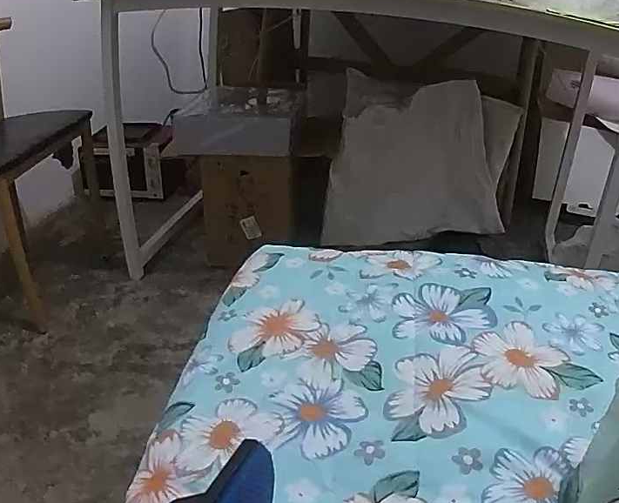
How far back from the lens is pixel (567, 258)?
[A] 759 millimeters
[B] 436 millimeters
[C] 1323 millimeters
[C] 1323 millimeters
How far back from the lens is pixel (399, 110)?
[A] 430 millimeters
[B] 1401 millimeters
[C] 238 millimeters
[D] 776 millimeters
[B] 1401 millimeters
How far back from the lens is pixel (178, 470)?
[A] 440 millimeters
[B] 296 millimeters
[B] 296 millimeters
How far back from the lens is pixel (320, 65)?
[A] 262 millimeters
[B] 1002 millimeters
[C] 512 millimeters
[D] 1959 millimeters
[D] 1959 millimeters
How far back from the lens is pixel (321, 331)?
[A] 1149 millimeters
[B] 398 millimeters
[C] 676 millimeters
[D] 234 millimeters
[B] 398 millimeters
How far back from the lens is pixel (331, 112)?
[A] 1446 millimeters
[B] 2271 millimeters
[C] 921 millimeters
[A] 1446 millimeters
